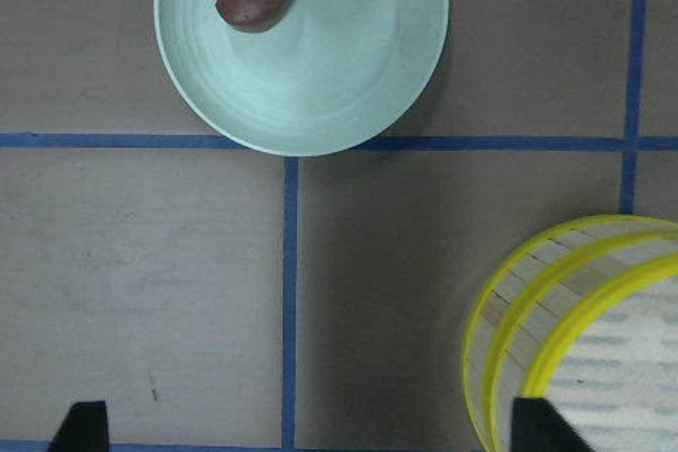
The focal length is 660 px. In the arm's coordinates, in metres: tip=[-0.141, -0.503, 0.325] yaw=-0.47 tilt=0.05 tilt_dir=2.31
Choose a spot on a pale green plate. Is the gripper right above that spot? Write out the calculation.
Pale green plate: pixel (314, 84)
Going straight down, the gripper lands at: (293, 217)
Error right in the image ≈ 0.015 m
Error up in the image ≈ 0.098 m
Image right, in the arm's axes = (cos(yaw), sin(yaw)) = (cos(-0.47), sin(-0.47)) = (0.892, -0.453)
Image up, in the arm's axes = (-sin(yaw), cos(yaw)) = (0.453, 0.892)
Move = error right * image right + error up * image up = 0.015 * (0.892, -0.453) + 0.098 * (0.453, 0.892) = (0.058, 0.081) m
New position = tip + move = (-0.141, -0.503) + (0.058, 0.081) = (-0.083, -0.422) m
Distance to move = sqrt(0.058^2 + 0.081^2) = 0.100 m
Lined up (within 0.02 m)? 0.100 >= 0.02, so no
